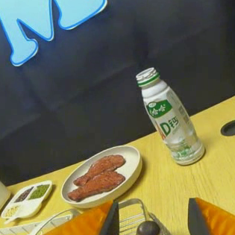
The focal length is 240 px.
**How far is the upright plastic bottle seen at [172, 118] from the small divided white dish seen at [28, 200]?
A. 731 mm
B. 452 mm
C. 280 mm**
B

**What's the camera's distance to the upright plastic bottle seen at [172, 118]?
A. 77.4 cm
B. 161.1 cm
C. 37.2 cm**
C

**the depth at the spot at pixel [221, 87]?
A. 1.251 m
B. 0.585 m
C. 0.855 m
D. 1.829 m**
B

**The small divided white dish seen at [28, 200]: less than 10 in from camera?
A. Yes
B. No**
B

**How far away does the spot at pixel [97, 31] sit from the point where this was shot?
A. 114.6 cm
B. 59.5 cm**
B

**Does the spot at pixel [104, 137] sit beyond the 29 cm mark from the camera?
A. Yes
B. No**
A

